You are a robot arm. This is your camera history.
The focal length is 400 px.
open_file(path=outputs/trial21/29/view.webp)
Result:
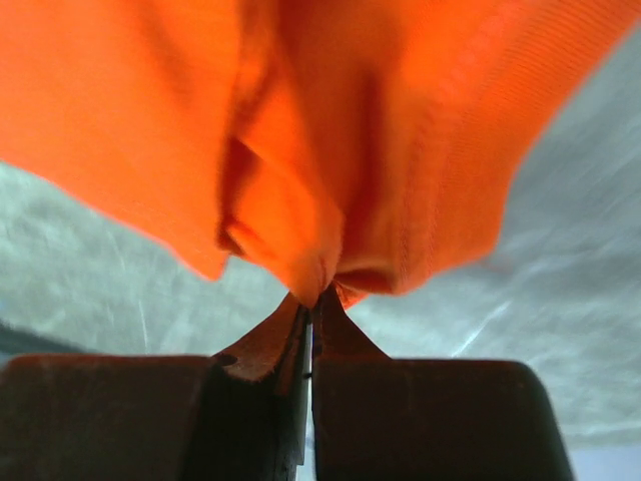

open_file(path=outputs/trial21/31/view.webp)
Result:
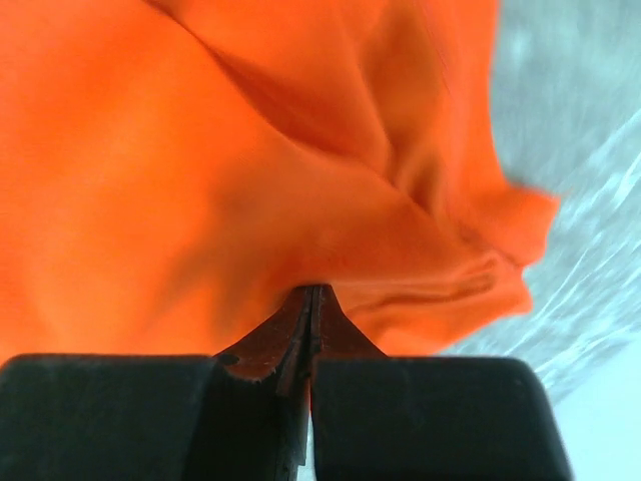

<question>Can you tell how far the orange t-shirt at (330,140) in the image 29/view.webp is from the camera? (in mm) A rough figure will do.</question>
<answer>105 millimeters</answer>
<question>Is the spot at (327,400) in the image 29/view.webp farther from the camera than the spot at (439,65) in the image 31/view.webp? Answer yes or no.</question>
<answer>no</answer>
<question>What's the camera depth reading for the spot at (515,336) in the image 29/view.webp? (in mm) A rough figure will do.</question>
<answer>172 millimeters</answer>
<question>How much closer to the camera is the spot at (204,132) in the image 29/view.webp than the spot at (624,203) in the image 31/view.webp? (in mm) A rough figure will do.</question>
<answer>100 millimeters</answer>
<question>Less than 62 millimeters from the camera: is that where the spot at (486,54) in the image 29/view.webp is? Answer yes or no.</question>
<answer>no</answer>
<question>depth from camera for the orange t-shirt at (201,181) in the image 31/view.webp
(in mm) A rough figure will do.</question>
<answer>117 millimeters</answer>
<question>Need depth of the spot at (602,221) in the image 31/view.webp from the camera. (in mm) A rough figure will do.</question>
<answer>213 millimeters</answer>
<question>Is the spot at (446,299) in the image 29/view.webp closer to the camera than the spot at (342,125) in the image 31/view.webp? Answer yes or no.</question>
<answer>no</answer>
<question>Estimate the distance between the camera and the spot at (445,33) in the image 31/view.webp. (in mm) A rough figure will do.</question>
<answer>115 millimeters</answer>
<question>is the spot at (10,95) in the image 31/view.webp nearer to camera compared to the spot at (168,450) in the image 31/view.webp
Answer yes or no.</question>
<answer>no</answer>
